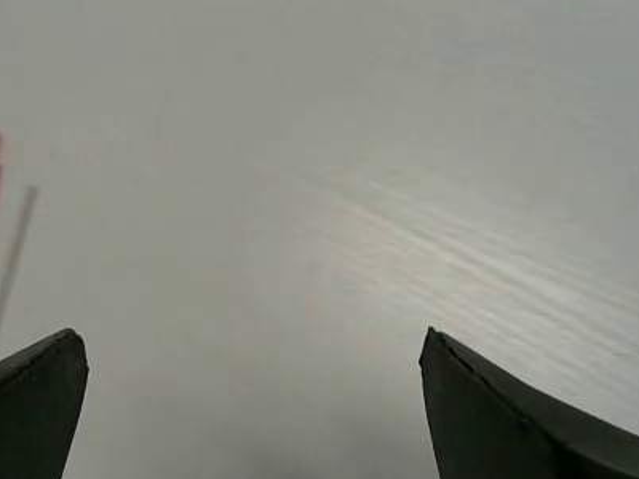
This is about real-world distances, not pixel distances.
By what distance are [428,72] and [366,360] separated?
0.146 meters

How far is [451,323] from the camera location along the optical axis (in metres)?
0.295

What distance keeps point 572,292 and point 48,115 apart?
0.974 ft

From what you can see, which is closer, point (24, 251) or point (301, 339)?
point (301, 339)

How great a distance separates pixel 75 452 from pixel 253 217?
15.4 centimetres

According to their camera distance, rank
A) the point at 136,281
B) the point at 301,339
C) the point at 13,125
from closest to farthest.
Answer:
the point at 301,339 < the point at 136,281 < the point at 13,125

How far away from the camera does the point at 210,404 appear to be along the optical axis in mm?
307

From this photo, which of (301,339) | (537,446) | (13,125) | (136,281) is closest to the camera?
(537,446)

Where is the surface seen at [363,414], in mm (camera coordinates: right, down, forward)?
(21, 83, 293)

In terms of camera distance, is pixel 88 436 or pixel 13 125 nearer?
pixel 88 436

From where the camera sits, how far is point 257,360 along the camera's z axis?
1.008 ft

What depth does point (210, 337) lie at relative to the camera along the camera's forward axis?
314 millimetres

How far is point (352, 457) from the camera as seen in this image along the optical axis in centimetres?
29.0

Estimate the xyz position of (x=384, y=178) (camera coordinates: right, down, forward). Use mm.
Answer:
(32, -30, 315)

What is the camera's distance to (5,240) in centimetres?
34.7

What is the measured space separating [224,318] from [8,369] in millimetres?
206

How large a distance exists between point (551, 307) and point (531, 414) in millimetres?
208

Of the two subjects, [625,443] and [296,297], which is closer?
[625,443]

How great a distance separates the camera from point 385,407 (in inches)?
11.49

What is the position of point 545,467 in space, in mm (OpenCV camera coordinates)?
(30, 30, 82)

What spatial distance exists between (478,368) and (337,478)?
19.3cm

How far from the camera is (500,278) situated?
0.295 m

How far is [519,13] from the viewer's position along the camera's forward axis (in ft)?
1.051
